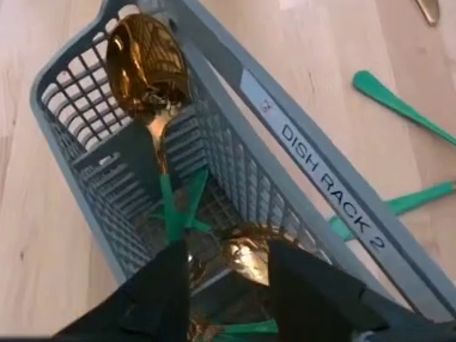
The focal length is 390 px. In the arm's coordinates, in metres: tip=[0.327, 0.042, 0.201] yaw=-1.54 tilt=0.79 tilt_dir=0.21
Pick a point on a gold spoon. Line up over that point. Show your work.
Gold spoon: at (144, 55)
Where the gripper would land: (251, 318)
Gap right in the picture ≈ -0.038 m
Gap up in the picture ≈ 0.104 m
Picture right, in the arm's axes = (cos(yaw), sin(yaw)) = (cos(-1.54), sin(-1.54)) = (0.031, -1.000)
Picture up, in the arm's axes = (-sin(yaw), cos(yaw)) = (1.000, 0.031)
Move = gap right × picture right + gap up × picture up = -0.038 × (0.031, -1.000) + 0.104 × (1.000, 0.031) = (0.103, 0.041) m
Goal = tip + move = (0.327, 0.042) + (0.103, 0.041) = (0.430, 0.083) m
Distance to move = √(0.103² + 0.041²) = 0.111 m
Lined up before moving (within 0.02 m)? 0.111 ≥ 0.02, so no
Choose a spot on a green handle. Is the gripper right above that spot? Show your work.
Green handle: at (409, 108)
Where the gripper would land: (251, 318)
Gap right in the picture ≈ 0.146 m
Gap up in the picture ≈ 0.180 m
Picture right, in the arm's axes = (cos(yaw), sin(yaw)) = (cos(-1.54), sin(-1.54)) = (0.031, -1.000)
Picture up, in the arm's axes = (-sin(yaw), cos(yaw)) = (1.000, 0.031)
Move = gap right × picture right + gap up × picture up = 0.146 × (0.031, -1.000) + 0.180 × (1.000, 0.031) = (0.185, -0.140) m
Goal = tip + move = (0.327, 0.042) + (0.185, -0.140) = (0.512, -0.098) m
Distance to move = √(0.185² + (-0.140)²) = 0.232 m
Lined up (within 0.02 m)? 0.232 ≥ 0.02, so no
